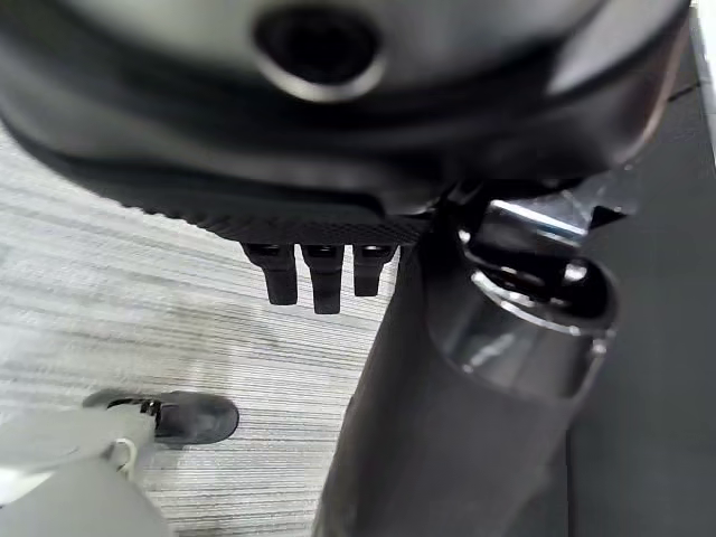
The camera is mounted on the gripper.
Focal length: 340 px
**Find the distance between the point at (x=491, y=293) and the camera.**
That's 6.4 centimetres.

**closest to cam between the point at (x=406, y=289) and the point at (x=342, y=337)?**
The point at (x=406, y=289) sits closer.

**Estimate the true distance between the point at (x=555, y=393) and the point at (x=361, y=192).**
Straight line: 5.0 centimetres.

